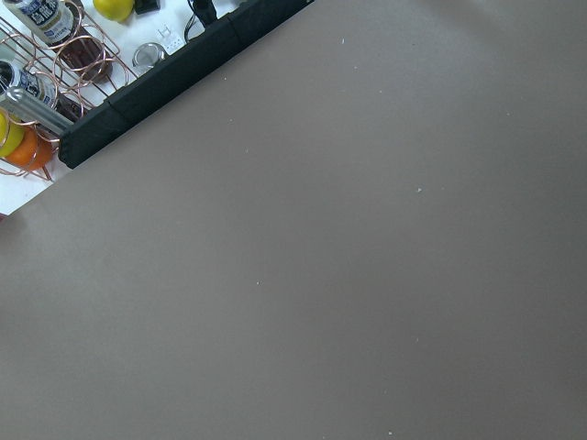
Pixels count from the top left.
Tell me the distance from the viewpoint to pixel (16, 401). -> 50.9 cm, roughly.
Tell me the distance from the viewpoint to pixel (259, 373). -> 46.5 cm, roughly.
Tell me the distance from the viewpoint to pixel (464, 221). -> 46.5 cm, roughly.
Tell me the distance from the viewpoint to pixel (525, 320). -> 43.0 cm, roughly.
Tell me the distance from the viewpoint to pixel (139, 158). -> 56.0 cm, roughly.
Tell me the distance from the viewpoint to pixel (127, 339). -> 50.3 cm, roughly.
